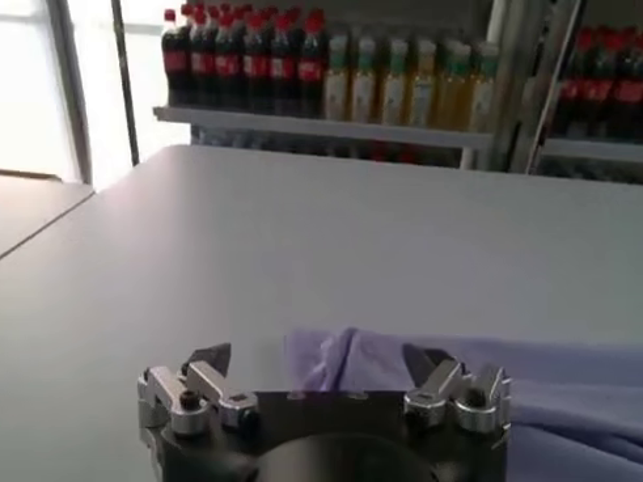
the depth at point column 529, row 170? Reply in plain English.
Roughly 105.1 cm from the viewpoint.
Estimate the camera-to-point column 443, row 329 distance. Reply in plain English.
Close to 32.9 cm.
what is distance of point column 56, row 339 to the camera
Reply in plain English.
Depth: 28.1 cm.
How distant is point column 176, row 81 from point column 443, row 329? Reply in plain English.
Close to 106.7 cm.
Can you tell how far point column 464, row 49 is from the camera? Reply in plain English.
That's 107.7 cm.
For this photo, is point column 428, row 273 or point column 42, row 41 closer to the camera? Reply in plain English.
It looks like point column 428, row 273 is nearer.
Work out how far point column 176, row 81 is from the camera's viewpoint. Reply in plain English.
Somewhere near 114.2 cm.
